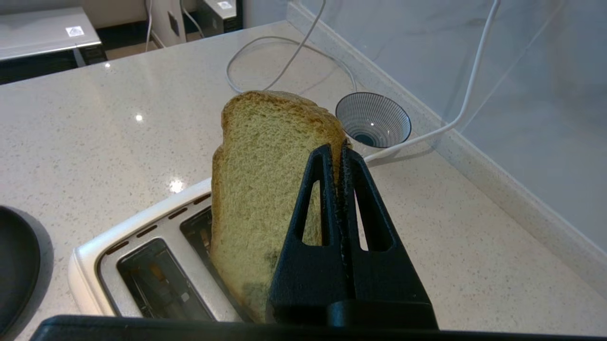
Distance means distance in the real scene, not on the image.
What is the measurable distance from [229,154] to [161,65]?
0.467 meters

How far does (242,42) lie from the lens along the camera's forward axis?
0.620 m

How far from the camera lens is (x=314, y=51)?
64.0 centimetres

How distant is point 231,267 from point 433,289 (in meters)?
0.297

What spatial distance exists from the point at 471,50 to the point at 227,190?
412mm

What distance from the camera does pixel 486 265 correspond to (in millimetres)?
408

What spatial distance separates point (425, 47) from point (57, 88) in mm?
571

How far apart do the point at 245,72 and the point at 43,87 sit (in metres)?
0.310

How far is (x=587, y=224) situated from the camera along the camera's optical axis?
398 millimetres

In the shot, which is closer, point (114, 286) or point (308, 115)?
point (308, 115)

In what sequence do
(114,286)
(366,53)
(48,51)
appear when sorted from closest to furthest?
1. (114,286)
2. (366,53)
3. (48,51)

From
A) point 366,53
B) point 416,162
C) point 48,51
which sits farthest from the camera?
point 48,51

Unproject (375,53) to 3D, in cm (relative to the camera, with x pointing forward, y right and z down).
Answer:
(55.9, 12.4, -21.4)

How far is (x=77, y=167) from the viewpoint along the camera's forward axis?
389mm

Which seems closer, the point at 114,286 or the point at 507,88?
the point at 114,286

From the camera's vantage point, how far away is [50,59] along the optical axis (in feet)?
4.380

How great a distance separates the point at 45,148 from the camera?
1.303 feet

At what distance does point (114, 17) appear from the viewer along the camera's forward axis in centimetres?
169.2

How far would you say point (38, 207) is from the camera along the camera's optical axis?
1.149 feet

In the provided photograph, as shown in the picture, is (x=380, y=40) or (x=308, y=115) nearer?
(x=308, y=115)

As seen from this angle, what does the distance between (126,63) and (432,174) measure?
549mm

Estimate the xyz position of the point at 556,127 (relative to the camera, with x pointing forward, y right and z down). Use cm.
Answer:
(37.9, 31.1, -5.4)

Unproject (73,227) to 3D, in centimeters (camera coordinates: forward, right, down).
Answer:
(34.4, -26.6, 6.5)
